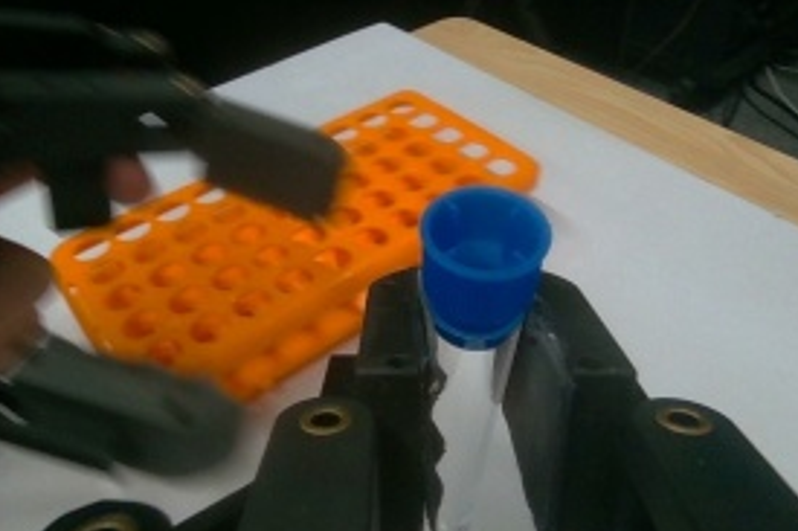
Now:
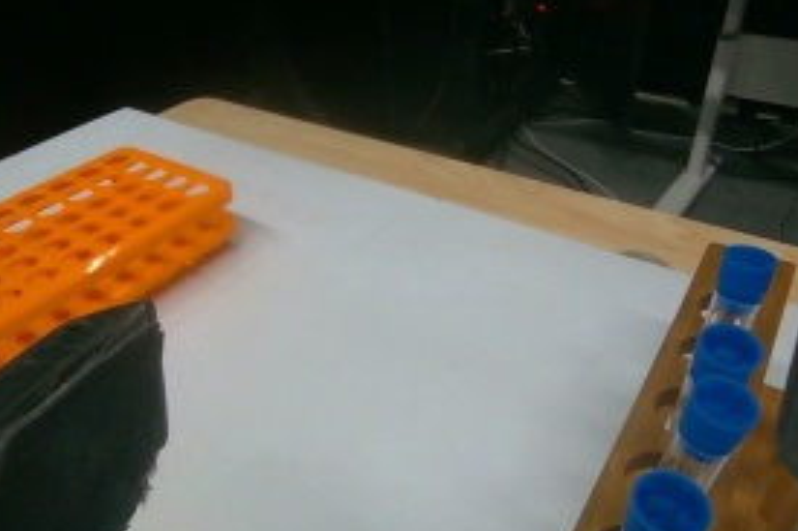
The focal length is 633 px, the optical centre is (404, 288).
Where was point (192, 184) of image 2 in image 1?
[494, 156]
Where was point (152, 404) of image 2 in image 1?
on the gripper
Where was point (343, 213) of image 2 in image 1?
[653, 212]
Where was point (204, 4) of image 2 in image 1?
out of view
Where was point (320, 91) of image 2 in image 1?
[546, 1]
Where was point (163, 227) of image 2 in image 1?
hidden
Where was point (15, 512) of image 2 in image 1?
on the gripper
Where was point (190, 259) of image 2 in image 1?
hidden
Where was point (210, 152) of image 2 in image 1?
[483, 96]
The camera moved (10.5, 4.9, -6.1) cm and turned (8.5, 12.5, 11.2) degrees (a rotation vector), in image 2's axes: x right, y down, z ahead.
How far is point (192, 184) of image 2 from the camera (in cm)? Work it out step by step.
Same point in image 1: (494, 156)
Lens distortion: small
Corrected for the turn = (494, 156) rotated by (-8.5, -12.5, -11.2) degrees = (338, 251)
Disparity in x = 338 - 192 = 146 px
Pixels from centre = 338 - 404 = -66 px
Depth = (focal length * move right - pixels from centre * move ahead) / disparity = (633 * 10.5 - (-66) * (-6.1)) / 146 = (6646.5 - 402.6) / 146 = 6243.9 / 146 = 42.8 cm
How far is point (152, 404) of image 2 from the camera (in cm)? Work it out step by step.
Same point in image 1: it moves with the camera, so can't triangulate
Depth by eye: about 8.1 cm
